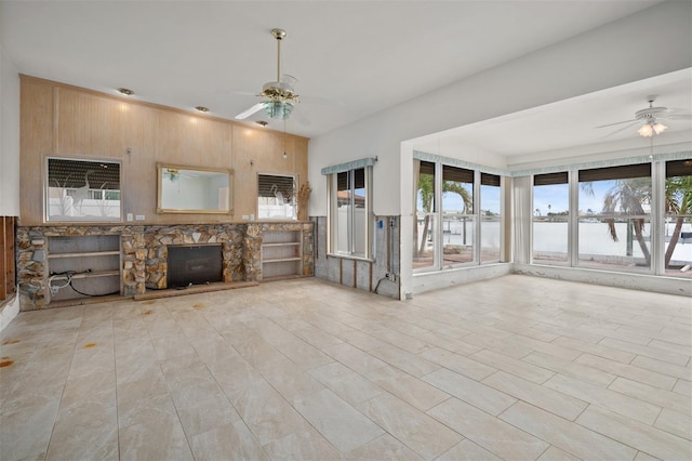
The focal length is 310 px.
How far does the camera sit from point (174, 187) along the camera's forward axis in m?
5.70

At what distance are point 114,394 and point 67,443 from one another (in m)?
0.54

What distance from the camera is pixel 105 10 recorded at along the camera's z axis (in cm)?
300

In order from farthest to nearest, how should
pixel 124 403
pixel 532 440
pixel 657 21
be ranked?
1. pixel 657 21
2. pixel 124 403
3. pixel 532 440

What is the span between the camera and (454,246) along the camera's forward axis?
7023mm

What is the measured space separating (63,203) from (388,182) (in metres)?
5.19

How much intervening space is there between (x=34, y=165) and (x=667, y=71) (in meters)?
7.65

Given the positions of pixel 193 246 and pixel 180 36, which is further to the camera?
pixel 193 246

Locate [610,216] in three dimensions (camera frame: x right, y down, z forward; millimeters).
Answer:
(5913, -302, 6930)

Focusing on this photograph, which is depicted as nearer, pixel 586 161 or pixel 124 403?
pixel 124 403

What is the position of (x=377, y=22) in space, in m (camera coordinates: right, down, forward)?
(0.32, -2.10, 3.12)

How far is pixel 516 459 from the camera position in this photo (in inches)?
68.1

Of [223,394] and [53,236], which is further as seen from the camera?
[53,236]

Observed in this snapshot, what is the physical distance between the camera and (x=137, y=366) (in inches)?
112

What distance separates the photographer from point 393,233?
5410 millimetres

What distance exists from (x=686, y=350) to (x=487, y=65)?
151 inches

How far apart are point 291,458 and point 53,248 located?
5.35m

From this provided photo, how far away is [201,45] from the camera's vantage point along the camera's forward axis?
3586mm

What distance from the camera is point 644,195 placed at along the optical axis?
648 centimetres

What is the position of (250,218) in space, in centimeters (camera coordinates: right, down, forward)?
(-203, -26, 657)

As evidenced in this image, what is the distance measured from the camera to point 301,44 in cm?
352

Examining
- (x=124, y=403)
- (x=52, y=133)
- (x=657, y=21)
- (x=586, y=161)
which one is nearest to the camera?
(x=124, y=403)

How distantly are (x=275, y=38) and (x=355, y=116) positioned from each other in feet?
8.60
